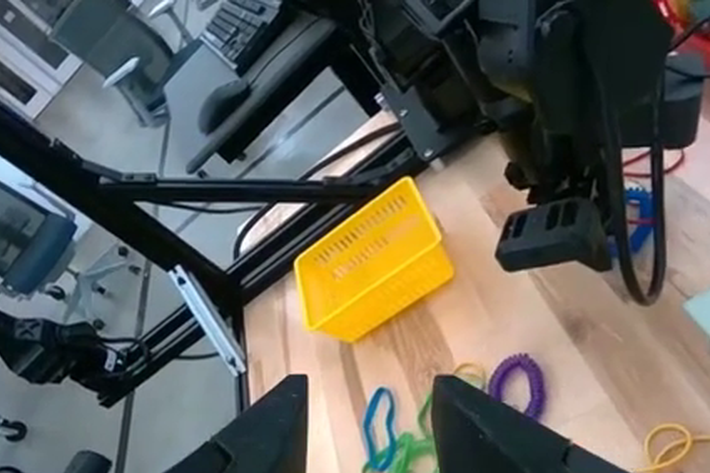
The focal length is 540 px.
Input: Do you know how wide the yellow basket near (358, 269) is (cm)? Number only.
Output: 15.9
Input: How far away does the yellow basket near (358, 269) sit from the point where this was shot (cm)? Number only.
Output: 59.1
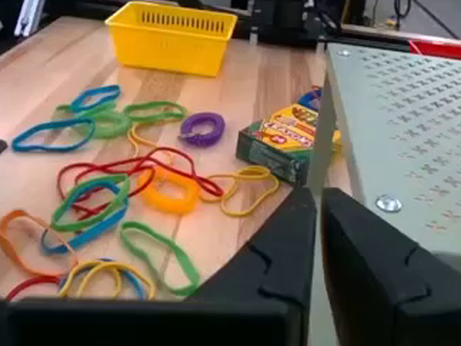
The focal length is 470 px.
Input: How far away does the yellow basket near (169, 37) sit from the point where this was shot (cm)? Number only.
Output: 56.4
